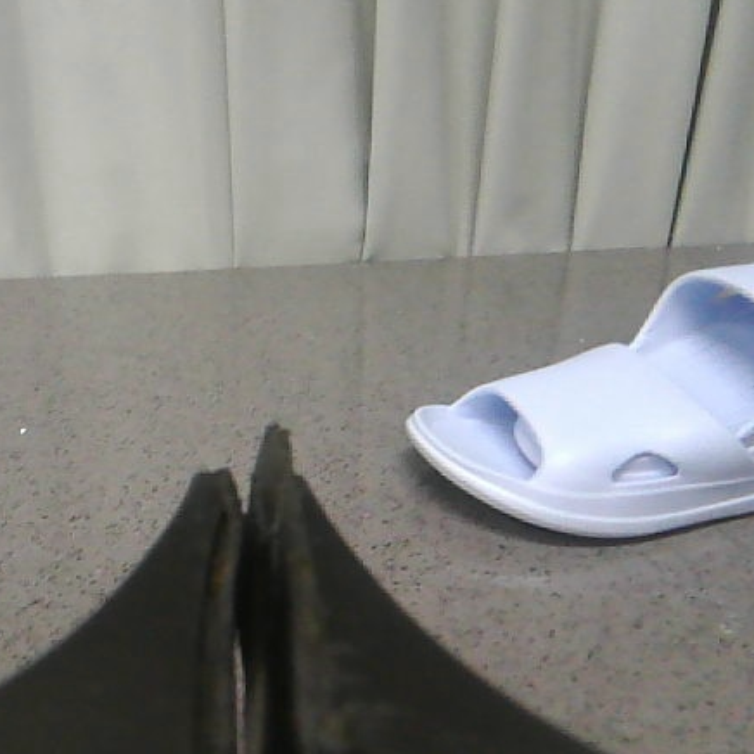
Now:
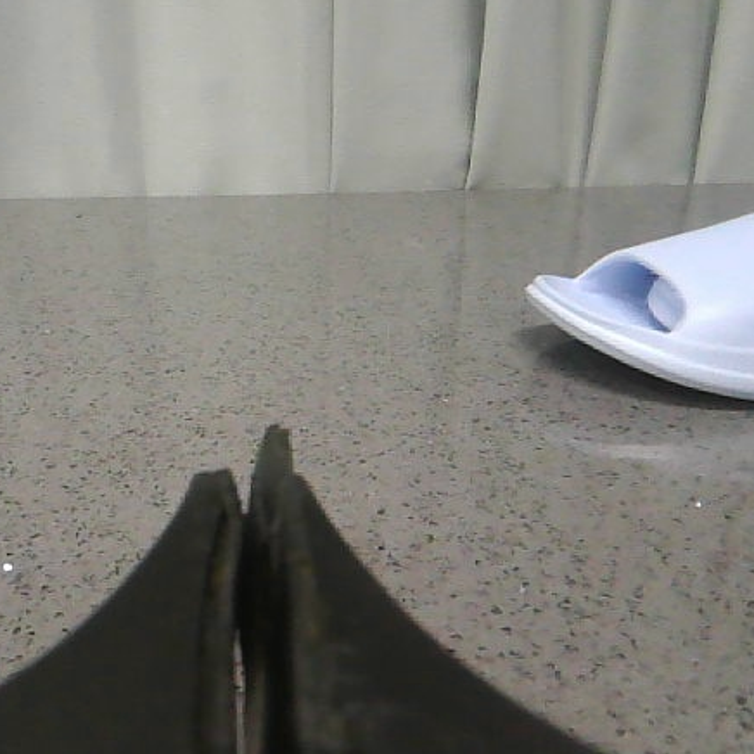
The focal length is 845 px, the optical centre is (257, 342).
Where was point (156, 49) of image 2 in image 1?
[56, 132]
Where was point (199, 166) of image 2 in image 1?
[104, 243]
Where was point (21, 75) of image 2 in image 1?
out of view
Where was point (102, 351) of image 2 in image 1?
[7, 492]
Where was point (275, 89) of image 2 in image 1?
[177, 169]
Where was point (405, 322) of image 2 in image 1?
[299, 443]
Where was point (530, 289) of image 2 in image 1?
[408, 424]
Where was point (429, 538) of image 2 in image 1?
hidden
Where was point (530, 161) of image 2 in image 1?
[421, 234]
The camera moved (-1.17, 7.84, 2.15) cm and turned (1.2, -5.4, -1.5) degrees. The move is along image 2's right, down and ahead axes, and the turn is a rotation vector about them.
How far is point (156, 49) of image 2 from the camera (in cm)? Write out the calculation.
Match in image 1: (56, 132)
Lens distortion: small
With the camera's turn undone = (56, 132) rotated by (-1.2, 5.4, 1.5) degrees = (144, 150)
Shift in y = 150 − 49 = 101 px
Pixels from centre = 150 − 342 = -192 px
Depth = (focal length × move down − pixels from centre × move ahead) / shift = (845 × 7.84 − (-192) × 2.15) / 101 = (6624.8 − (-412.8)) / 101 = 7037.6 / 101 = 69.7 cm
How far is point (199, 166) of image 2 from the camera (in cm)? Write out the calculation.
Match in image 1: (104, 243)
Lens distortion: small
With the camera's turn undone = (104, 243) rotated by (-1.2, 5.4, 1.5) degrees = (188, 259)
Shift in y = 259 − 166 = 93 px
Pixels from centre = 259 − 342 = -83 px
Depth = (focal length × move down − pixels from centre × move ahead) / shift = (845 × 7.84 − (-83) × 2.15) / 93 = (6624.8 − (-178.45)) / 93 = 6803.25 / 93 = 73.2 cm
